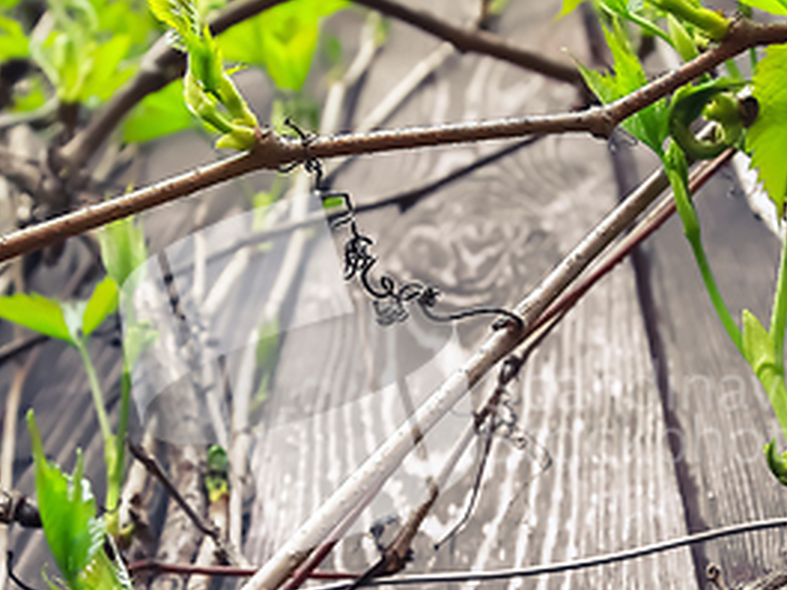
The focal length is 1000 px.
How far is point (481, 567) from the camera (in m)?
0.363
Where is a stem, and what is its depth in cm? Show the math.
Pixel: (702, 251)
Edges: (669, 162), (743, 356)
Span in pixels = √((743 − 669)² + (356 − 162)²) = 208 px
Real span ≈ 5.1 cm
Depth = focal length × real span ÷ span in pixels = 1000 × 5.1 ÷ 208 = 24.5 cm
